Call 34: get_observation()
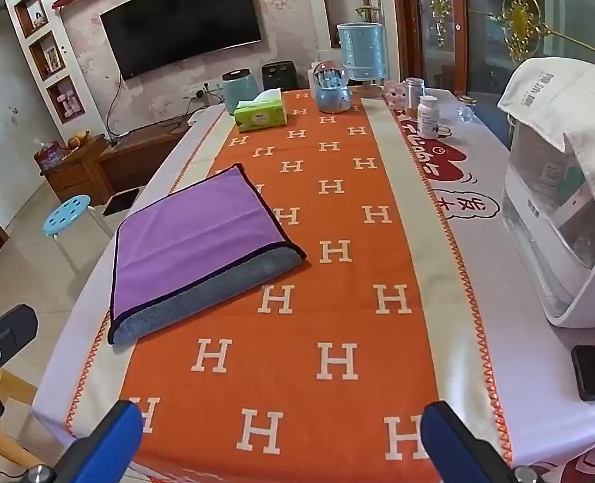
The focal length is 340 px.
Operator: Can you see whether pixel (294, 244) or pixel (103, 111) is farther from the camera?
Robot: pixel (103, 111)
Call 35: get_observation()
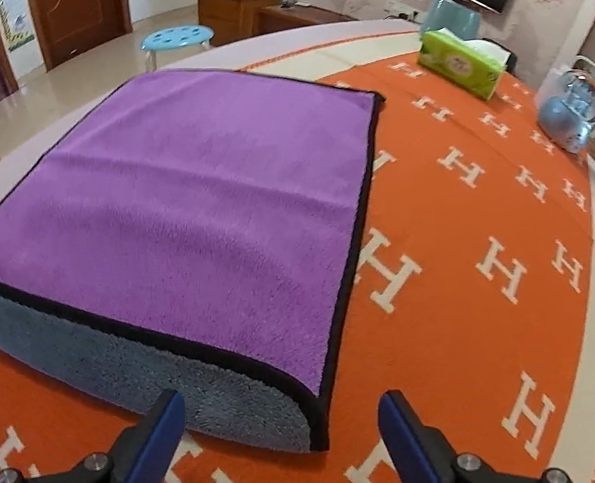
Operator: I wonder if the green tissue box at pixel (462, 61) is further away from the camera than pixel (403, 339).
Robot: yes
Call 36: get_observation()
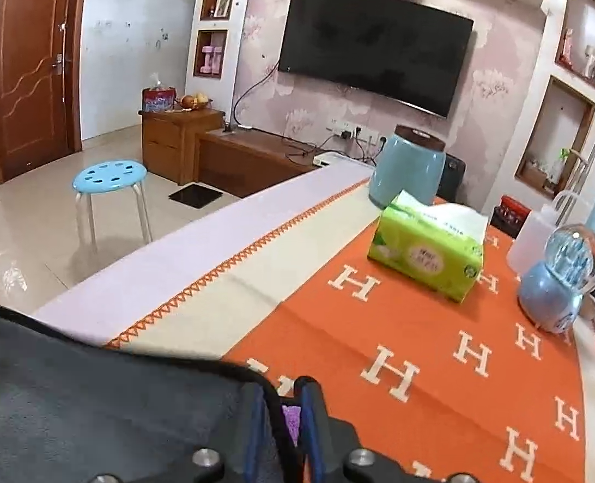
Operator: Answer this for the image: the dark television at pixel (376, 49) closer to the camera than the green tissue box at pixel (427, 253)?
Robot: no
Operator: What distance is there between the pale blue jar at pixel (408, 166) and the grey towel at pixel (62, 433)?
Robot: 0.53 meters
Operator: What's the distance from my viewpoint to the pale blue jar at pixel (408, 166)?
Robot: 0.50 meters
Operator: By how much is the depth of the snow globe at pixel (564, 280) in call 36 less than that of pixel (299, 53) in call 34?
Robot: 1.79 meters
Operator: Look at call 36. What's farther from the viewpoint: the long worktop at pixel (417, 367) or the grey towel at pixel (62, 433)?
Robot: the long worktop
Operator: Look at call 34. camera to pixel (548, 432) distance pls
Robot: 0.24 meters
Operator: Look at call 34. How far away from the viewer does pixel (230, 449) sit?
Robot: 0.28 meters
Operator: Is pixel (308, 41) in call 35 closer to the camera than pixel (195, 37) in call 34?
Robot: yes
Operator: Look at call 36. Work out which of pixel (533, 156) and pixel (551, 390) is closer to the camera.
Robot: pixel (551, 390)
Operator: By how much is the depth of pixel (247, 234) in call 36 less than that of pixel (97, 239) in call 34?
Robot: 1.62 meters
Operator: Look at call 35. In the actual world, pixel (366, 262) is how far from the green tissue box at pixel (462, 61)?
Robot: 0.43 meters
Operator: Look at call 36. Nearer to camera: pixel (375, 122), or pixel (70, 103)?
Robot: pixel (375, 122)
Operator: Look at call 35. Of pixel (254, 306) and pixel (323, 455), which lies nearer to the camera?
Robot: pixel (323, 455)
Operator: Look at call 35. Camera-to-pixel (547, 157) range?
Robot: 0.39 meters
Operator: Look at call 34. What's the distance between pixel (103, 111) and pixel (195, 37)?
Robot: 1.05 meters
